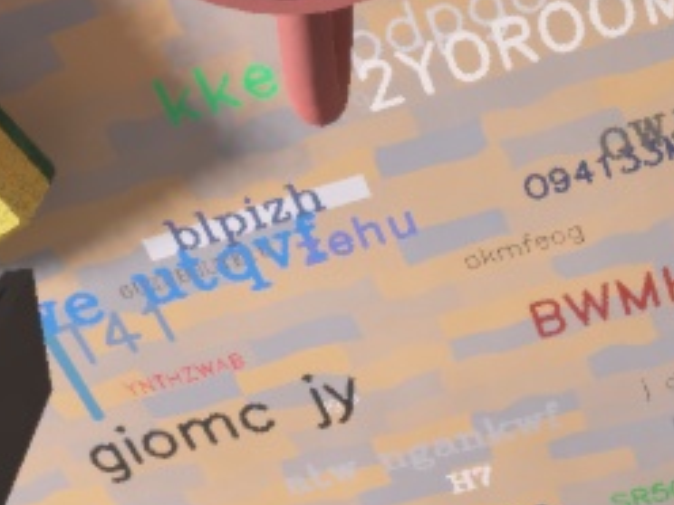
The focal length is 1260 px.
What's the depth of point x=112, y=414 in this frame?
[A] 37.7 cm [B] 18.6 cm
A
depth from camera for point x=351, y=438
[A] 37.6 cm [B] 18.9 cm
A
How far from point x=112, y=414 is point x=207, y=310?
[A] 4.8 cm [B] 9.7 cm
A
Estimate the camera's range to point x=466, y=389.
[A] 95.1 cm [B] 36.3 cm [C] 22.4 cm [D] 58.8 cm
B
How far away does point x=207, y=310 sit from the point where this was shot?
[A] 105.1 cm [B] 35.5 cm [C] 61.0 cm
B
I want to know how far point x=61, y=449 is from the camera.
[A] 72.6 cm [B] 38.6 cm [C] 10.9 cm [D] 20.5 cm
B
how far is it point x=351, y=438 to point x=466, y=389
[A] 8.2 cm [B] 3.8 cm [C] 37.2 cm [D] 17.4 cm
B
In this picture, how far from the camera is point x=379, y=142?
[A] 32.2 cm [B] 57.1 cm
A
